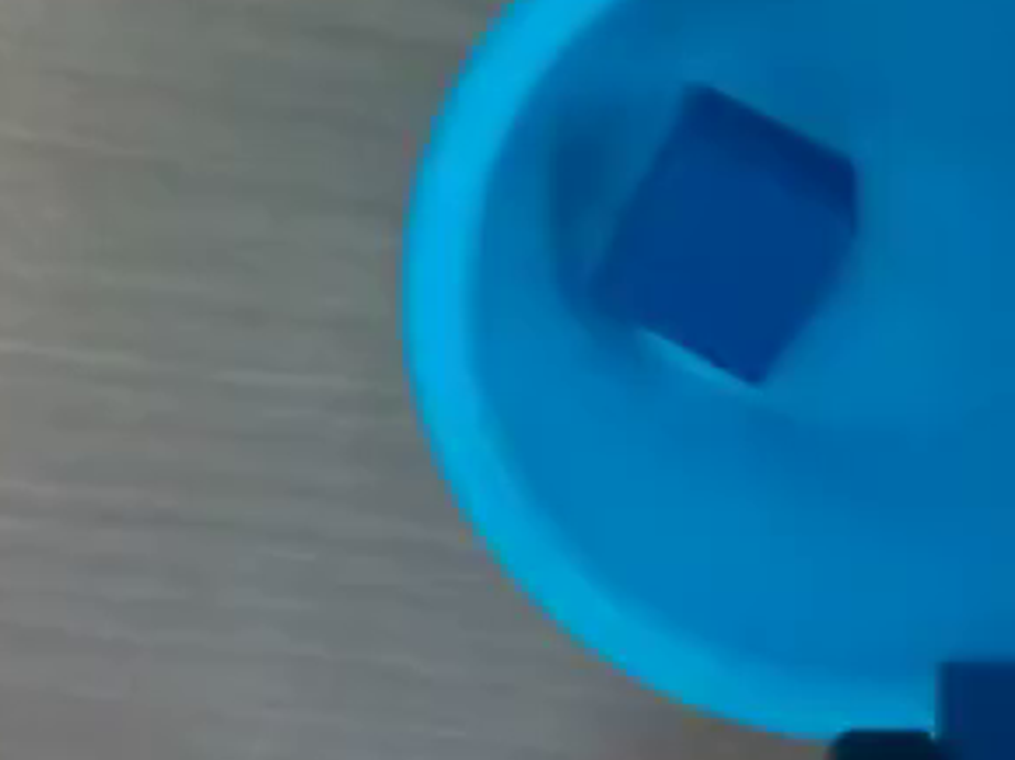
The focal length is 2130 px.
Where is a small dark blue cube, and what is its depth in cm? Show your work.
Position in the image: (733, 236)
Edge pixels: (637, 187), (827, 285)
Size in pixels = sqrt((827 - 637)^2 + (285 - 187)^2) = 214 px
True size: about 2.7 cm
Distance from the camera = focal length * true size / size in pixels = 2130 * 2.7 / 214 = 26.9 cm
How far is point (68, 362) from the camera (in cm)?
31.1
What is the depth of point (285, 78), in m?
0.297
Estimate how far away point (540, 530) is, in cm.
23.4
